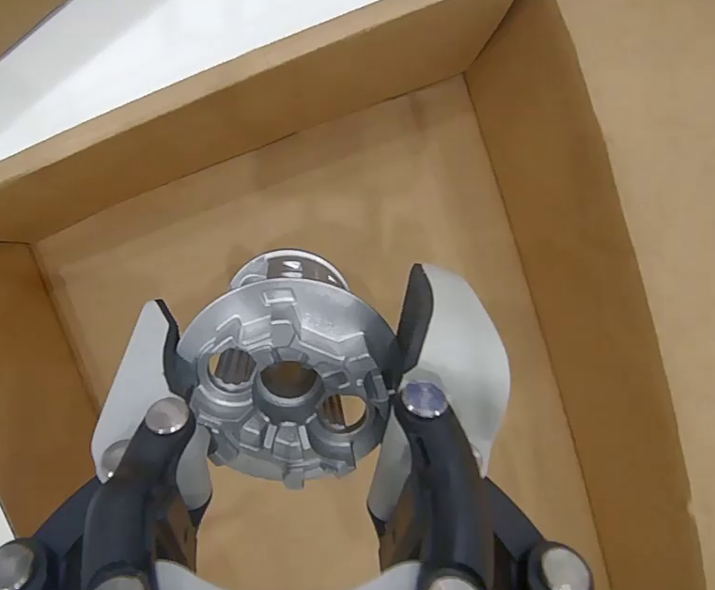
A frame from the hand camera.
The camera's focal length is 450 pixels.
distance camera pixel (594,109)
about 12.3cm
I'd like the distance from the camera to pixel (390,45).
about 13.0cm
What's the range from the camera to pixel (702,147)?
about 12.4cm
Using depth, how far is pixel (650,420) from pixel (660,61)?
about 10.5cm
If I'm looking through this camera, how far away is pixel (522,456)?
about 21.0cm
depth of pixel (660,61)
about 12.0cm
